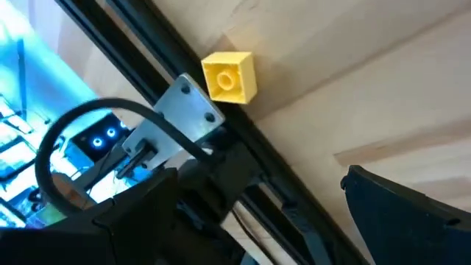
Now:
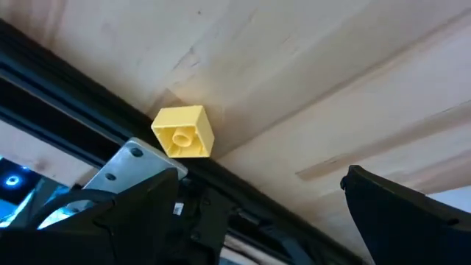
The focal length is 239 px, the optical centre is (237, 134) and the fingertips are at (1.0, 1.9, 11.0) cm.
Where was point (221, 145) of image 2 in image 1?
[262, 104]
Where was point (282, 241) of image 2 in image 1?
[304, 231]
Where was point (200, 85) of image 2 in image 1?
[253, 33]
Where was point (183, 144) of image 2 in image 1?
[226, 87]
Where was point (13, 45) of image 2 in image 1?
out of view
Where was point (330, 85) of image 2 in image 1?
[387, 42]
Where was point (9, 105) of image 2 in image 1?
[97, 26]
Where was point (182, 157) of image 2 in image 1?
[223, 101]
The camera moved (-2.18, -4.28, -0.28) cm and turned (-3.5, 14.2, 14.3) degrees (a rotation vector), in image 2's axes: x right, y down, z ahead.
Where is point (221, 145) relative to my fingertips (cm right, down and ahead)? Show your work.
Match in image 1: (262, 104)
Lens distortion: small
Without the rotation = (262, 104) rotated by (3.5, -14.2, -14.3) degrees = (193, 91)
Parallax in y = 91 - 145 = -54 px
Pixels from centre = 91 - 134 = -43 px
Depth = (focal length × move down - pixels from centre × move ahead) / parallax = (239 × (-4.28) - (-43) × (-0.28)) / (-54) = (-1022.92 - 12.04) / (-54) = -1034.96 / (-54) = 19.2 cm
Right of the camera = (x - centre x) × depth / focal length = (221 - 237) × 19.2 / 239 = -1.3 cm
Down from the camera = (y - centre y) × depth / focal length = (145 - 134) × 19.2 / 239 = 0.9 cm
From the fingertips = (right, down, depth) - fingertips = (-1.3, 0.9, 19.2) - (1.0, 1.9, 11.0) = (-2.3, -1.0, 8.2) cm
If I closed now, would that point be between the fingertips? no
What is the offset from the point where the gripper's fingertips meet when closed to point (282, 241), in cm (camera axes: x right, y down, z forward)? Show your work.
Match in image 1: (304, 231)
Lens distortion: small
Without the rotation = (304, 231) rotated by (3.5, -14.2, -14.3) degrees = (261, 199)
Parallax in y = 199 - 241 = -42 px
Pixels from centre = 199 - 134 = 65 px
Depth = (focal length × move down - pixels from centre × move ahead) / parallax = (239 × (-4.28) - 65 × (-0.28)) / (-42) = (-1022.92 - (-18.2)) / (-42) = -1004.72 / (-42) = 23.9 cm
Right of the camera = (x - centre x) × depth / focal length = (282 - 237) × 23.9 / 239 = 4.5 cm
Down from the camera = (y - centre y) × depth / focal length = (241 - 134) × 23.9 / 239 = 10.7 cm
From the fingertips = (right, down, depth) - fingertips = (4.5, 10.7, 23.9) - (1.0, 1.9, 11.0) = (3.5, 8.8, 12.9) cm
If I closed now, would that point be between the fingertips? no
